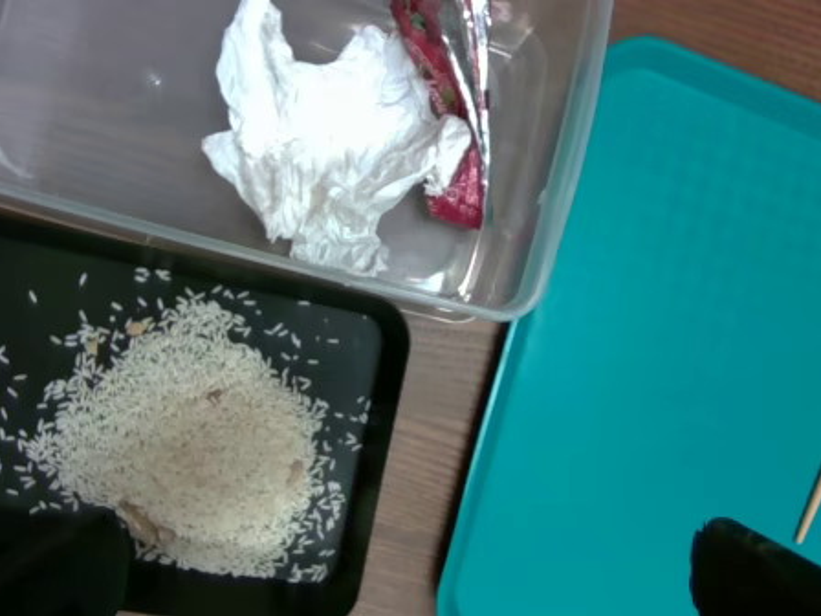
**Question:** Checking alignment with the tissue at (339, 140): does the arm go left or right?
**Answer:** left

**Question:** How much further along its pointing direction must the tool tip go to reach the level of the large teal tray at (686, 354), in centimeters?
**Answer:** 28.1 centimeters

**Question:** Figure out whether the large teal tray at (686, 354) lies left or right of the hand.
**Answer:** right

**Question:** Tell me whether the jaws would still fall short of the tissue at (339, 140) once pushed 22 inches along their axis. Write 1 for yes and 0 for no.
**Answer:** 0

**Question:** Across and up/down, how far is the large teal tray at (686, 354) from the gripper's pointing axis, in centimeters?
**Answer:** right by 18.4 centimeters and down by 11.7 centimeters

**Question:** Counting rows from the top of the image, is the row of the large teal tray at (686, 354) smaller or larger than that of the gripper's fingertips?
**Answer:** smaller

